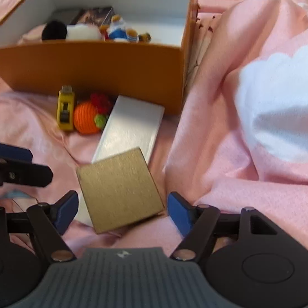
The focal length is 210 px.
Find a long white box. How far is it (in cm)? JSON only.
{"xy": [132, 128], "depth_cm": 23.4}
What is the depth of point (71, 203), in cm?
11.3
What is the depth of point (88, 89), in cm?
26.1
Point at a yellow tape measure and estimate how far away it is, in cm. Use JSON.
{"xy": [65, 110], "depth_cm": 25.1}
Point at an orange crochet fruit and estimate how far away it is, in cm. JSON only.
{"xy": [85, 117], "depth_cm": 24.6}
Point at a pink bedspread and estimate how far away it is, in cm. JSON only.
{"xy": [266, 153], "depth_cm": 12.9}
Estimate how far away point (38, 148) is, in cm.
25.8
